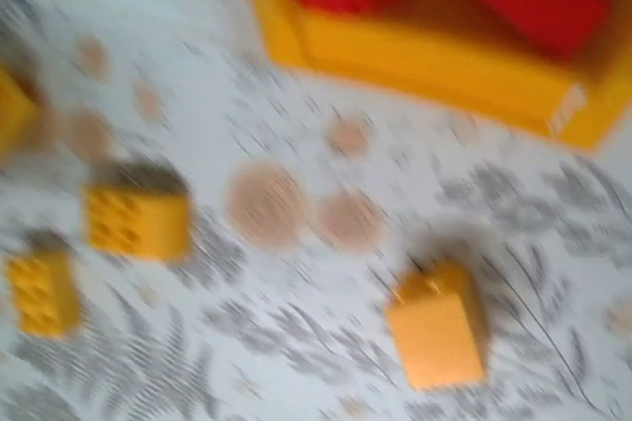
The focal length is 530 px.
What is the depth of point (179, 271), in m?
0.28
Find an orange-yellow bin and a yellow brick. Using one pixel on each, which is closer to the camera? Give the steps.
Orange-yellow bin: at (471, 70), depth: about 16.7 cm
Yellow brick: at (437, 330), depth: about 21.0 cm
Depths: 16.7 < 21.0
Answer: orange-yellow bin
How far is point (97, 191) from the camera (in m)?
0.27
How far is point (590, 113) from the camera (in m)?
0.15
